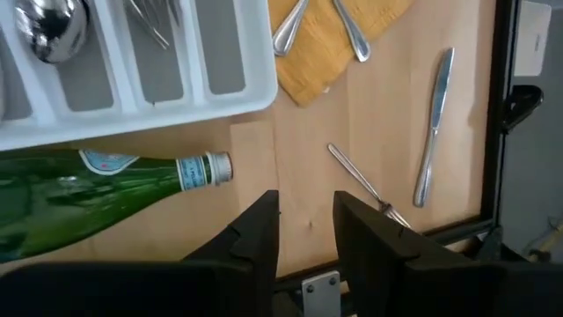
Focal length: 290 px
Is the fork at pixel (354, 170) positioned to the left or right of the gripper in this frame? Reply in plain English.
Right, judging by the image.

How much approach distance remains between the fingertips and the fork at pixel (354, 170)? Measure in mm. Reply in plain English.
It's 232 mm.

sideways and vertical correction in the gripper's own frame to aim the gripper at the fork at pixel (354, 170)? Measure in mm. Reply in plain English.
Shift 81 mm right and 84 mm down.

